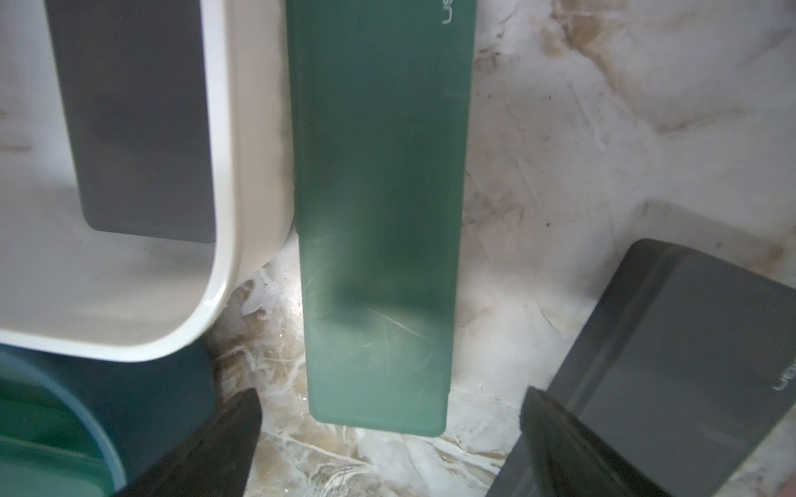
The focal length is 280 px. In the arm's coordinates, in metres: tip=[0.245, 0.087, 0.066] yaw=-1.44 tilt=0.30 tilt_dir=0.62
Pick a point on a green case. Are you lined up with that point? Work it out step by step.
Green case: at (379, 57)
Spot straight below the gripper: (404, 353)
Gap right in the image ≈ -0.011 m
Gap up in the image ≈ 0.110 m
Image right, in the arm's axes = (cos(yaw), sin(yaw)) = (cos(-1.44), sin(-1.44)) = (0.130, -0.991)
Image up, in the arm's axes = (-sin(yaw), cos(yaw)) = (0.991, 0.130)
Move = gap right * image right + gap up * image up = -0.011 * (0.130, -0.991) + 0.110 * (0.991, 0.130) = (0.108, 0.025) m
New position = tip + move = (0.245, 0.087) + (0.108, 0.025) = (0.353, 0.112) m
Distance to move = sqrt(0.108^2 + 0.025^2) = 0.111 m
Lined up (within 0.02 m)? 0.111 >= 0.02, so no
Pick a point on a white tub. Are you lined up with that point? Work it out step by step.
White tub: at (103, 295)
Spot straight below the gripper: (404, 353)
Gap right in the image ≈ -0.131 m
Gap up in the image ≈ 0.023 m
Image right, in the arm's axes = (cos(yaw), sin(yaw)) = (cos(-1.44), sin(-1.44)) = (0.130, -0.991)
Image up, in the arm's axes = (-sin(yaw), cos(yaw)) = (0.991, 0.130)
Move = gap right * image right + gap up * image up = -0.131 * (0.130, -0.991) + 0.023 * (0.991, 0.130) = (0.006, 0.133) m
New position = tip + move = (0.245, 0.087) + (0.006, 0.133) = (0.251, 0.220) m
Distance to move = sqrt(0.006^2 + 0.133^2) = 0.133 m
Lined up (within 0.02 m)? 0.133 >= 0.02, so no
